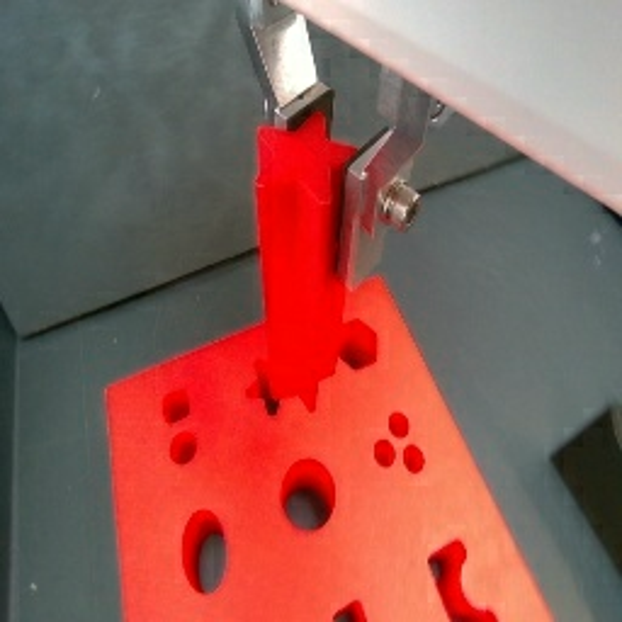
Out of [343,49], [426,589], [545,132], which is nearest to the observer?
[545,132]

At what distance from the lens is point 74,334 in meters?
0.351

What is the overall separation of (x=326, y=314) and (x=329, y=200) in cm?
4.4

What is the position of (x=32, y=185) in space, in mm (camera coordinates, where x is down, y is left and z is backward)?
(-83, 235, -326)

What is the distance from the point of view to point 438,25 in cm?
6.8

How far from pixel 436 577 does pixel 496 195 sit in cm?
34.5

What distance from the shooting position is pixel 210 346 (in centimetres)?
29.3

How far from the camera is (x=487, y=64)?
0.066 m

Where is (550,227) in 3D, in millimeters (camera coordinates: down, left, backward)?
(-75, -284, -434)

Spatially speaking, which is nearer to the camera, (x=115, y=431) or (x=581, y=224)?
(x=115, y=431)

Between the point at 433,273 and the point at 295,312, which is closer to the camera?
the point at 295,312

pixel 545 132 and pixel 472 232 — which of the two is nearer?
pixel 545 132

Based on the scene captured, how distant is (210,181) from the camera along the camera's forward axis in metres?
0.369

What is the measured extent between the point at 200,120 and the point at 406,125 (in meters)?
0.300

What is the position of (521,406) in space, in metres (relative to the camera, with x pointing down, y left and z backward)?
(0.062, -0.192, -0.333)

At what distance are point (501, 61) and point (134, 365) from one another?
337mm

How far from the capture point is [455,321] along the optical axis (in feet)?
1.216

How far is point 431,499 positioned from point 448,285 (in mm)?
194

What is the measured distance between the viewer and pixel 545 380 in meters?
0.345

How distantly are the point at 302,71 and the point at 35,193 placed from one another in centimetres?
30.8

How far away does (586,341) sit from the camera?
365mm

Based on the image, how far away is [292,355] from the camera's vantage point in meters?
0.163

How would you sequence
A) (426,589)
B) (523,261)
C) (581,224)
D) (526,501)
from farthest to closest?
(581,224)
(523,261)
(526,501)
(426,589)
